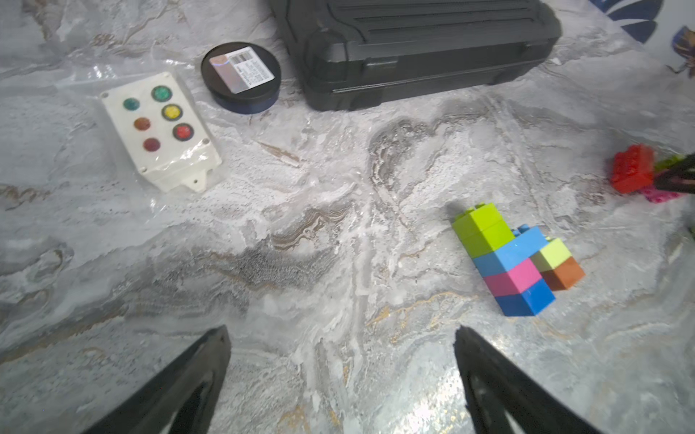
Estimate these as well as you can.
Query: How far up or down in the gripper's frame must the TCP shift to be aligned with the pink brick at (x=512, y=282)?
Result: down by 0.065 m
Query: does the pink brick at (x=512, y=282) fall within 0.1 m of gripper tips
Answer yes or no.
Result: no
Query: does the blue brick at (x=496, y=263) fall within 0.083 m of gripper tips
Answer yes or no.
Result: no
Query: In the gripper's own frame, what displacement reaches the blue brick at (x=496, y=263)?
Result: right by 0.140 m, down by 0.056 m, forward by 0.113 m
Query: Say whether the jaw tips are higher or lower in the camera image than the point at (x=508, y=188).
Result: lower
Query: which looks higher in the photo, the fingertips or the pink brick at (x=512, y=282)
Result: the pink brick at (x=512, y=282)
